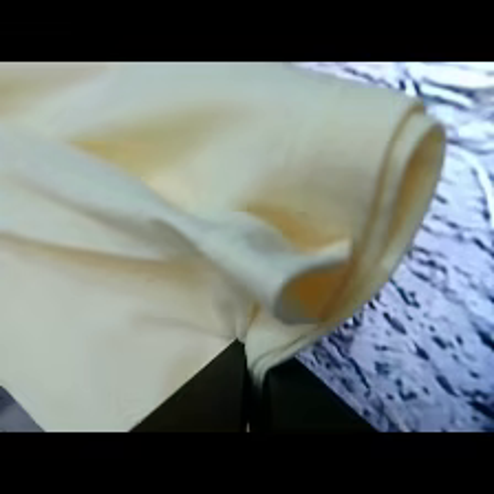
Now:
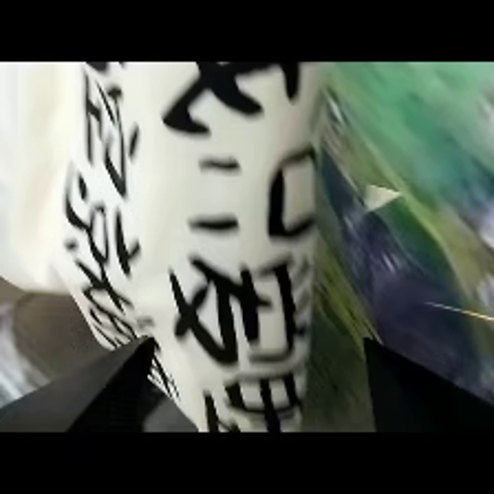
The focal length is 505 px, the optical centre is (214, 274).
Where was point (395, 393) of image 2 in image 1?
on the gripper
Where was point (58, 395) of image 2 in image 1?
on the gripper
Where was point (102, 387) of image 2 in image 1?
on the gripper
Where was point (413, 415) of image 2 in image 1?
on the gripper
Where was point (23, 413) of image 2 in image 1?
on the gripper
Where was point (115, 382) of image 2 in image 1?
on the gripper
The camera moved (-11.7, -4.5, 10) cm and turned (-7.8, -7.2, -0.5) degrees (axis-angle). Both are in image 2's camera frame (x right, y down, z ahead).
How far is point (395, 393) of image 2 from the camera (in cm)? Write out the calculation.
Same point in image 1: it moves with the camera, so can't triangulate
Depth by eye ≈ 13.7 cm
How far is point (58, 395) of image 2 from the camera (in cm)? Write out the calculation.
Same point in image 1: it moves with the camera, so can't triangulate
Depth by eye ≈ 11.9 cm
